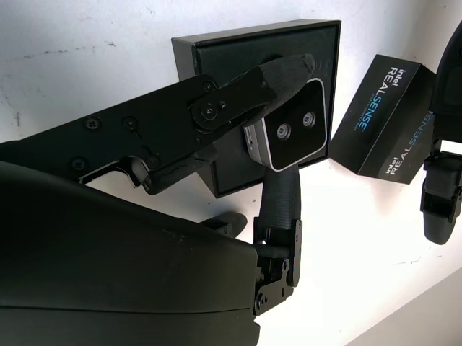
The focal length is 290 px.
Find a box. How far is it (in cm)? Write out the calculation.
Position in the image: (382, 138)
Edge pixels: (365, 175), (421, 65)
Size in the image = √((421 - 365)² + (175 - 65)²) = 123 px
True size ≈ 9.1 cm
Depth = focal length × true size / size in the image = 290 × 9.1 / 123 = 21.5 cm
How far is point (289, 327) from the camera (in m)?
0.405
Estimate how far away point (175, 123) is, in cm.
8.2
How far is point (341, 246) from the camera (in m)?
0.358
